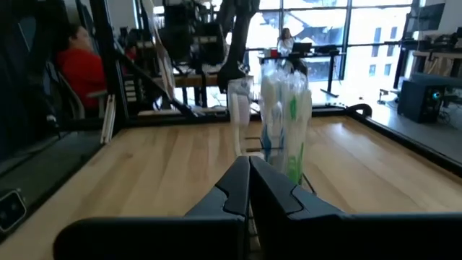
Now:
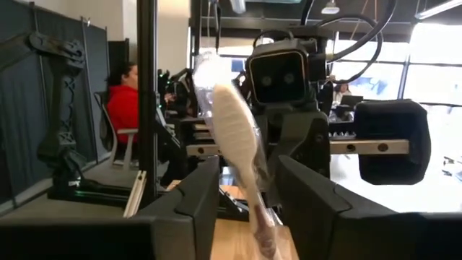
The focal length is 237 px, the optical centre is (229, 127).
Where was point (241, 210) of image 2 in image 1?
[197, 116]
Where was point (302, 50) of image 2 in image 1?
moved
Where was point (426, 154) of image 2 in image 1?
moved
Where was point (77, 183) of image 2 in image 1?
[55, 117]
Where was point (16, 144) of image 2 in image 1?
out of view
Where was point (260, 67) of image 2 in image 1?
moved
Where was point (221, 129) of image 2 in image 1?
moved
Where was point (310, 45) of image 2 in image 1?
moved
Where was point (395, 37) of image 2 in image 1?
out of view
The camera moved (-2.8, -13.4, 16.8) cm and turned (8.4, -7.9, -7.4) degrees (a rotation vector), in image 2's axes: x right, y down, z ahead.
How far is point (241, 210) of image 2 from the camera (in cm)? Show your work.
Same point in image 1: (197, 116)
Lens distortion: small
Corrected for the turn = (197, 116) rotated by (-8.4, 7.9, 7.4) degrees = (229, 149)
Disparity in y = 149 - 210 = -61 px
Pixels from centre = 149 - 127 = 22 px
Depth = (focal length * move down - pixels from centre * move ahead) / disparity = (237 * (-13.4) - 22 * 16.8) / (-61) = (-3175.8 - 369.6) / (-61) = -3545.4 / (-61) = 58.1 cm
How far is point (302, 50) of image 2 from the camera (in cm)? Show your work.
Same point in image 1: it moved, so can't triangulate
Estimated depth ~ 17.2 cm
